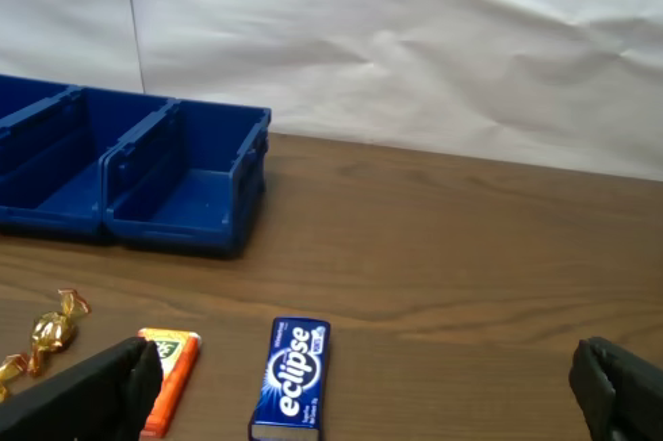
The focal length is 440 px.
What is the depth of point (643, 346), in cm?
35.0
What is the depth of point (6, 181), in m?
0.35
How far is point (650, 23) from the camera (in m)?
0.52
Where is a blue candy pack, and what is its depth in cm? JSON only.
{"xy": [291, 372], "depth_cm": 25.7}
